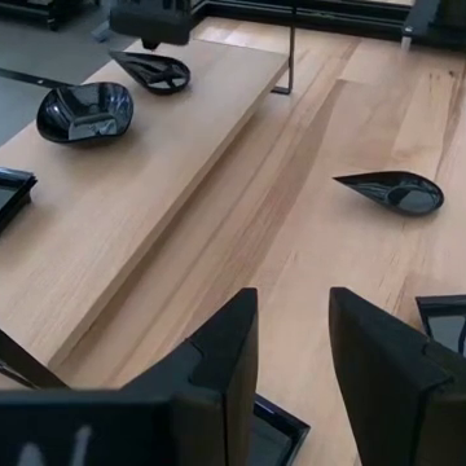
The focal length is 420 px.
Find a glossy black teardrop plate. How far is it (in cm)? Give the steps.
Pixel: (412, 196)
Edges: (351, 175), (440, 204)
Size in the image = sqrt((440 - 351)^2 + (204 - 175)^2) = 94 px
True size: about 8.1 cm
Depth = focal length * true size / size in the image = 420 * 8.1 / 94 = 36.2 cm
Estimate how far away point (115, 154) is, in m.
0.371
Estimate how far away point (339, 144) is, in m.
0.436
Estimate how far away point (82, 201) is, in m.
0.335
